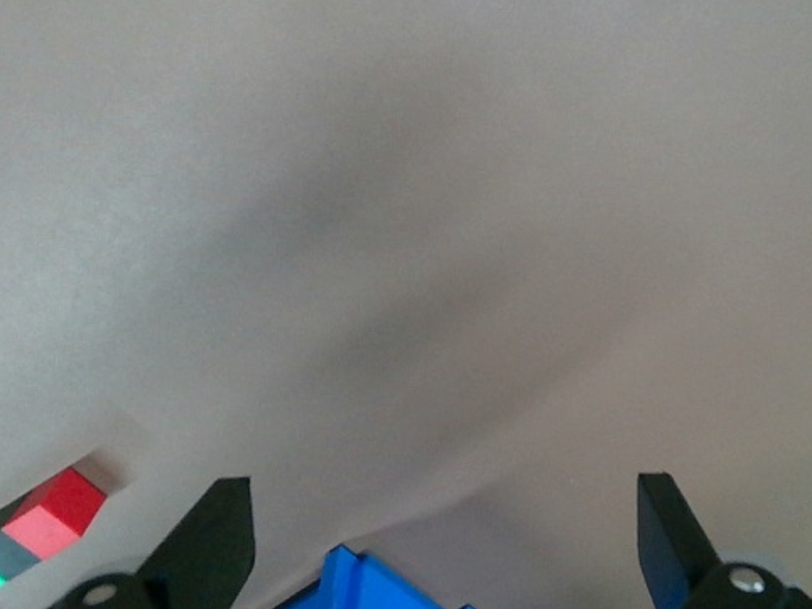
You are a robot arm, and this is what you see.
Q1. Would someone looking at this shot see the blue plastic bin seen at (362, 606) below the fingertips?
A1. yes

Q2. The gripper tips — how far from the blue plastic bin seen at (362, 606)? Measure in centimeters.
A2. 35

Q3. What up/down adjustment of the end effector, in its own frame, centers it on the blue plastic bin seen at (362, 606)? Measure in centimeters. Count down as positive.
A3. 22

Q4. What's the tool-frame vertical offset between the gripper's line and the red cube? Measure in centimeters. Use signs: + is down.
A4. 14

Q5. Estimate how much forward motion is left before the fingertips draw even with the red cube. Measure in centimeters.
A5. 25

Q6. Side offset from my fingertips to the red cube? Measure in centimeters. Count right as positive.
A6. -27

